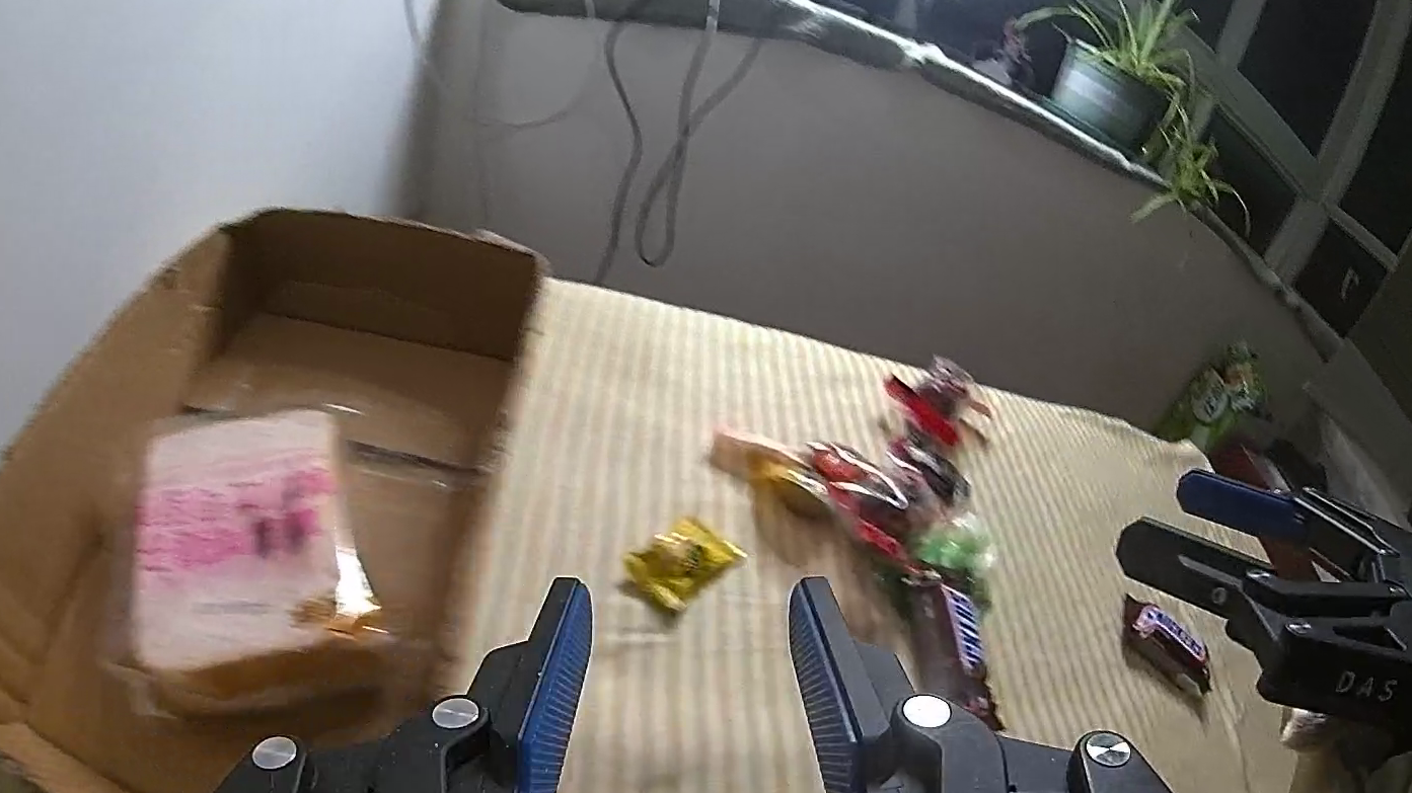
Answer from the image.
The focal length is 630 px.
Q: If something is placed just left of the potted plant in the picture, is it on the side of the potted plant that faces the yellow packet at 683,560?
A: Yes
Q: If a divider is placed between the potted plant and the yellow packet at 683,560, on which side of it in the image does the yellow packet at 683,560 end up, right or left?
A: Left
Q: In a depth visualization where nearer surfaces are drawn brighter, which would appear brighter, the pink-and-white packet at 235,552 or the potted plant?
A: The pink-and-white packet
Q: Assuming x increases rightward, does the open cardboard box at 460,409 have a larger x-coordinate than the image's centre pixel?
A: No
